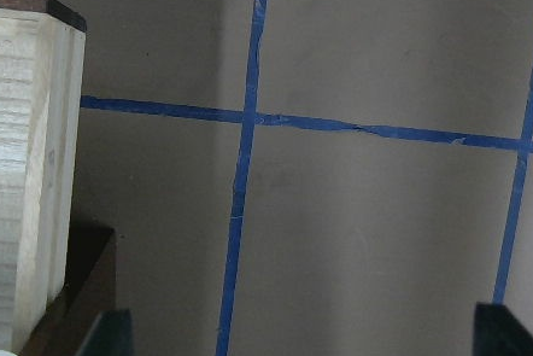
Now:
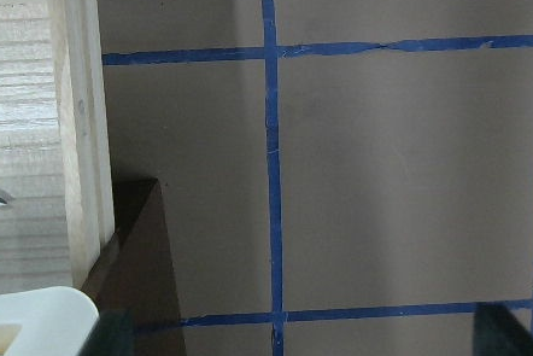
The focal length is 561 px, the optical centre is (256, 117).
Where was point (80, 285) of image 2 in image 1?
[19, 348]
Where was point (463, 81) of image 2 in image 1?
[432, 173]
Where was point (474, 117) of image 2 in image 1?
[438, 210]
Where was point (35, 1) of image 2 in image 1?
[22, 41]
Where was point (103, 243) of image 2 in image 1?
[49, 300]
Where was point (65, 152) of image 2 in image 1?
[27, 203]
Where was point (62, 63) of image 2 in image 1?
[39, 111]
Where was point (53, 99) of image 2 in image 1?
[22, 142]
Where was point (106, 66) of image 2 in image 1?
[82, 110]
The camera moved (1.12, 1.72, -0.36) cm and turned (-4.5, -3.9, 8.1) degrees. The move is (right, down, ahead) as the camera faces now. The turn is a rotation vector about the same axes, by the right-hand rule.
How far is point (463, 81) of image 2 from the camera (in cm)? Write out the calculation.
In image 1: (432, 173)
Lens distortion: small
With the camera's turn undone = (432, 173) rotated by (4.5, 3.9, -8.1) degrees = (477, 101)
Shift in y = 101 − 81 = 20 px
Pixels from centre = 101 − 117 = -16 px
Depth = (focal length × move down − pixels from centre × move ahead) ÷ shift = (561 × 1.72 − (-16) × (-0.36)) ÷ 20 = (964.92 − 5.76) ÷ 20 = 959.16 ÷ 20 = 48.0 cm
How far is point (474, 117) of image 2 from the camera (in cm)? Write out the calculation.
In image 1: (438, 210)
Lens distortion: small
With the camera's turn undone = (438, 210) rotated by (4.5, 3.9, -8.1) degrees = (488, 137)
Shift in y = 137 − 117 = 20 px
Pixels from centre = 137 − 117 = 20 px
Depth = (focal length × move down − pixels from centre × move ahead) ÷ shift = (561 × 1.72 − 20 × (-0.36)) ÷ 20 = (964.92 − (-7.2)) ÷ 20 = 972.12 ÷ 20 = 48.6 cm
